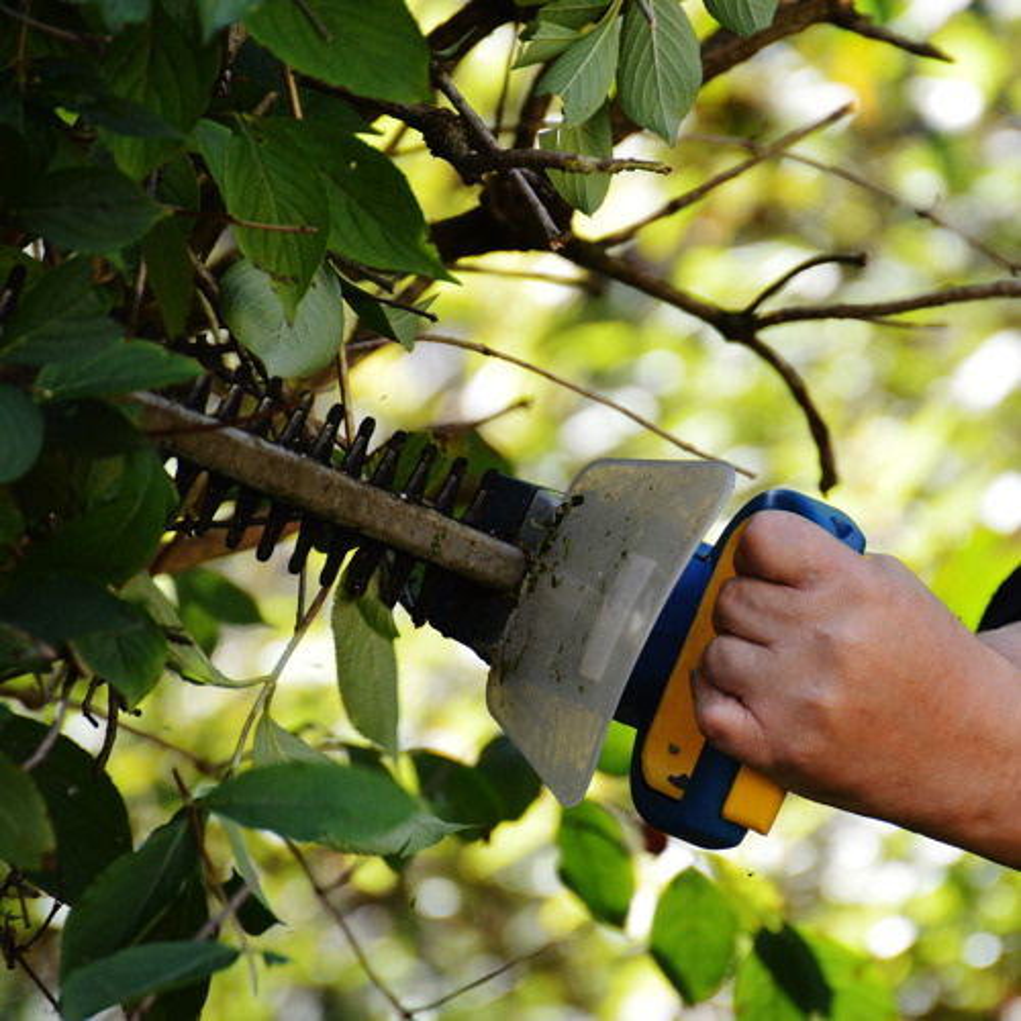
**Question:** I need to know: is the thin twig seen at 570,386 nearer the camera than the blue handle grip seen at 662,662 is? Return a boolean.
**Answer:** False

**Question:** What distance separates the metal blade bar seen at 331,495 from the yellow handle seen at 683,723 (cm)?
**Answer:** Approximately 18.3 centimeters.

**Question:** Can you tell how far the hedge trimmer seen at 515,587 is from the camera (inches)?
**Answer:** Approximately 31.3 inches.

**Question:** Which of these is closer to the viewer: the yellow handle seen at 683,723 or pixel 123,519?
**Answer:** Pixel 123,519.

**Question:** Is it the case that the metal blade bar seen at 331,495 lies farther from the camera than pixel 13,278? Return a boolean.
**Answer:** True

